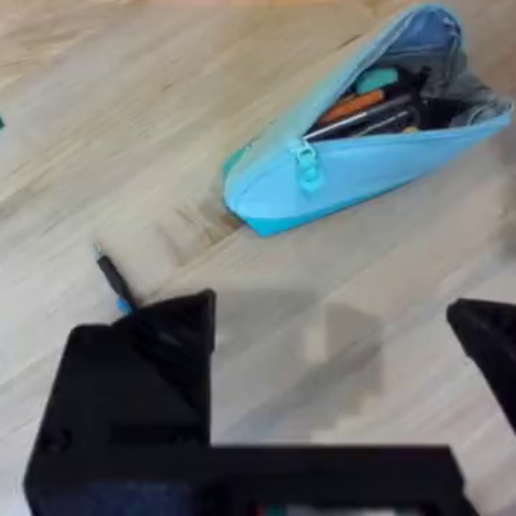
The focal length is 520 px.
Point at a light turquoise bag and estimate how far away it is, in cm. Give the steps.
Pixel: (297, 179)
Endpoints: (236, 214), (467, 60)
Span in the image = √((467 − 236)² + (214 − 60)²) = 278 px
Actual span ≈ 22.9 cm
Depth = focal length × actual span / span in the image = 520 × 22.9 / 278 = 42.8 cm
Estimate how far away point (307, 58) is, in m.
0.486
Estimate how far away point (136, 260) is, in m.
0.460
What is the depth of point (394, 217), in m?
0.467
